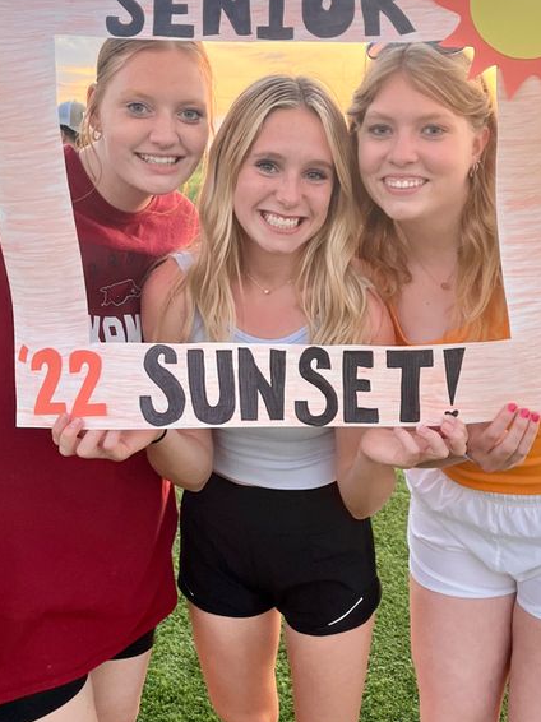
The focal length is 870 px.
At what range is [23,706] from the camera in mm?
1508

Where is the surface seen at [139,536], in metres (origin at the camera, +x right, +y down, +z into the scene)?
(-0.24, 0.32, 1.61)

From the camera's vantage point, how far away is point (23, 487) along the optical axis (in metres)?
1.48

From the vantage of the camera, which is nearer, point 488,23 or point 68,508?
point 488,23

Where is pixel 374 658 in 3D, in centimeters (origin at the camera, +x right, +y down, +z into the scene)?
(37, 106, 313)

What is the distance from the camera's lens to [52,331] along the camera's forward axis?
1406mm

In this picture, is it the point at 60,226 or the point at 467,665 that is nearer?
the point at 60,226

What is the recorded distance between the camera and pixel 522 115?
1.31m

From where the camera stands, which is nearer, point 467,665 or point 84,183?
point 84,183

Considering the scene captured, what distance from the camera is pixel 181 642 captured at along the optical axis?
3290 millimetres

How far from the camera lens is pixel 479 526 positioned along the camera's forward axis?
5.48 ft

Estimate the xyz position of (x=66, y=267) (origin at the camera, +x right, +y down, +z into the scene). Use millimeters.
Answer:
(-320, -148, 1385)

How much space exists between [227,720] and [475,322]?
99cm

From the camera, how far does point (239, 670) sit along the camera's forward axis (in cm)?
179

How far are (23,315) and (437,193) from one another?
2.24 feet

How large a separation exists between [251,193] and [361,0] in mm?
335

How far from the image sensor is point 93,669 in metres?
1.62

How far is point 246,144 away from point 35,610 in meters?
0.86

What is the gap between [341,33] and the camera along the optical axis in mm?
1297

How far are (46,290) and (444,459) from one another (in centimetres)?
75

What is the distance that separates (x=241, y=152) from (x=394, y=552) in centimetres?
295
